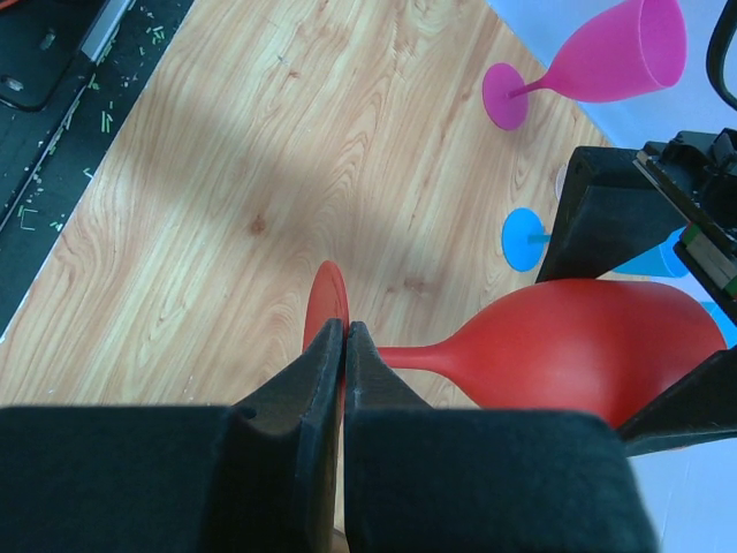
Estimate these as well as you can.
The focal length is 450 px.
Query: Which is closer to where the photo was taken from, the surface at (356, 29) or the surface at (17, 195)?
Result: surface at (17, 195)
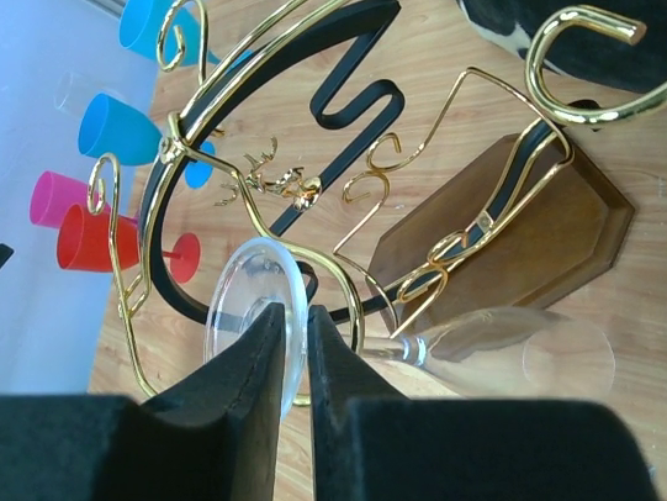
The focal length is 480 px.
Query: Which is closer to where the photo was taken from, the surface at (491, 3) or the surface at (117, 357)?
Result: surface at (491, 3)
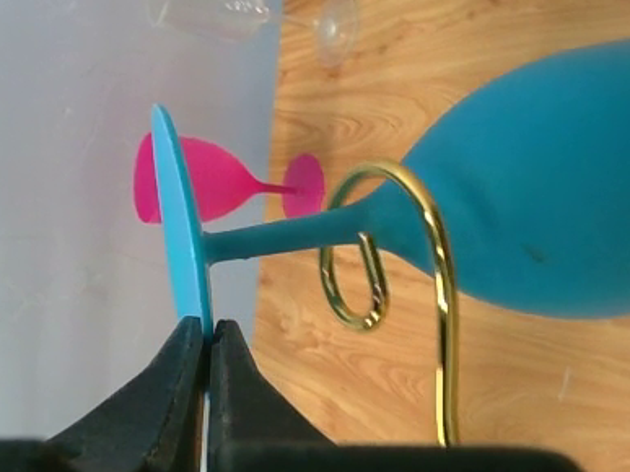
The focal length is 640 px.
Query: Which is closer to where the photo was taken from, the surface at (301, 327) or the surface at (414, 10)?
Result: surface at (414, 10)
